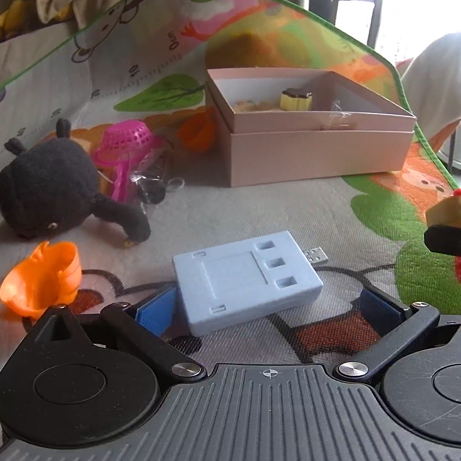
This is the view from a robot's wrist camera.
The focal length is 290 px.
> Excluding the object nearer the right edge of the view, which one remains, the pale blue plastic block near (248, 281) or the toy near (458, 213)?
the pale blue plastic block
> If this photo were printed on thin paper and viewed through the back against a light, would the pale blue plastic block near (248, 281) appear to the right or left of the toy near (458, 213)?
right
